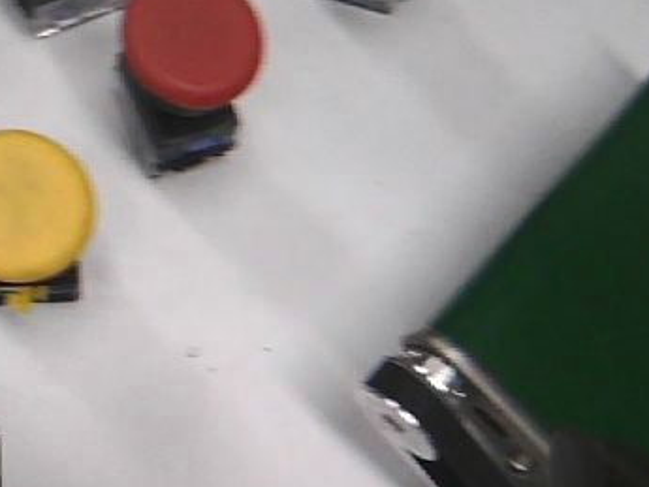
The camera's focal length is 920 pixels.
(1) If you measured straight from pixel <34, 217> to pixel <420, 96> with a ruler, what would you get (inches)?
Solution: ~6.4 inches
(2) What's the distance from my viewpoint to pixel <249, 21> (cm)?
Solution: 24.9 centimeters.
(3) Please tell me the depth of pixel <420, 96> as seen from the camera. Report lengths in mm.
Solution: 341 millimeters from the camera.
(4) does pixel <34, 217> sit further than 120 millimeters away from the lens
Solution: Yes.
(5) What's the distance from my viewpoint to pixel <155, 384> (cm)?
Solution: That's 29.7 centimeters.
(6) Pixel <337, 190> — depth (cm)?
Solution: I'd say 32.6 centimeters.
